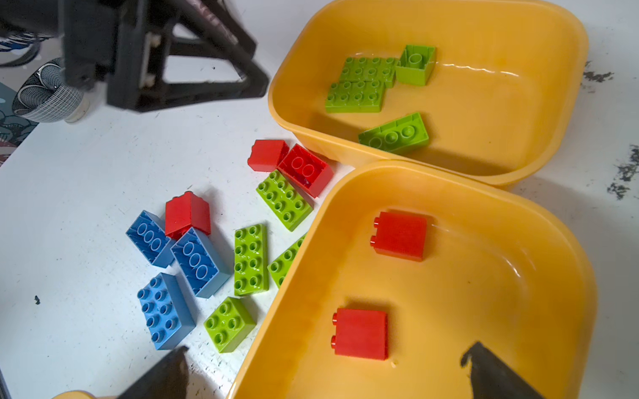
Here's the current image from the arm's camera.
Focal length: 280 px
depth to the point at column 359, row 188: 22.3 cm
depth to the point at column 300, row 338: 23.2 cm
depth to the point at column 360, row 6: 30.1 cm
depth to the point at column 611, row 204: 20.9 cm
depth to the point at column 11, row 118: 58.3 cm
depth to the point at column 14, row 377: 34.1 cm
